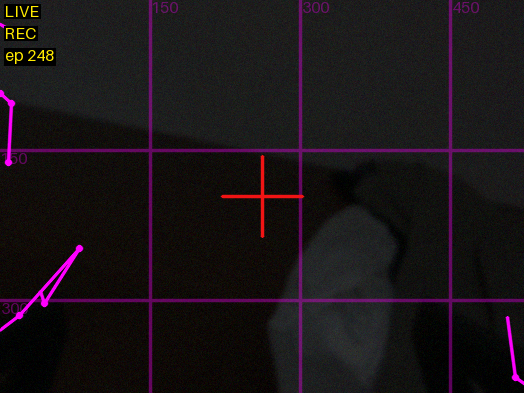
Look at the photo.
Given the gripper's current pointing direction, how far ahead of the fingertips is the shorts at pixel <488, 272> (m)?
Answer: Around 0.205 meters to go.
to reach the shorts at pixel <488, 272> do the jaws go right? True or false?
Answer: true
